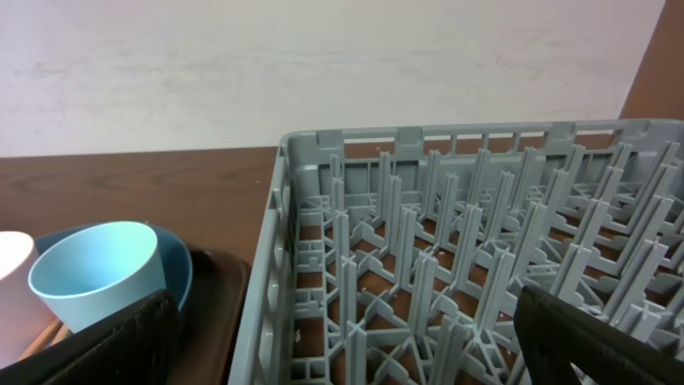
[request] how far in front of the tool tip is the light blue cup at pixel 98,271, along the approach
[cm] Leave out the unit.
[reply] 14.5
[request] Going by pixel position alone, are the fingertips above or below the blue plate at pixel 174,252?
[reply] below
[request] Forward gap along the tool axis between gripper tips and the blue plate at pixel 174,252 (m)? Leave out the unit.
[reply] 0.182
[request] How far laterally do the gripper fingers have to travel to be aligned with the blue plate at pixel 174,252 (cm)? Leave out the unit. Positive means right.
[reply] -14.6
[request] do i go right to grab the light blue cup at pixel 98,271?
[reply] no
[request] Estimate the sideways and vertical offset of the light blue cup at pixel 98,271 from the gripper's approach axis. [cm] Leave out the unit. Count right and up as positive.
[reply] -18.9, -9.8
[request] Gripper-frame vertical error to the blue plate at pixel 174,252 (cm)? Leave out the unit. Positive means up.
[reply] -10.5
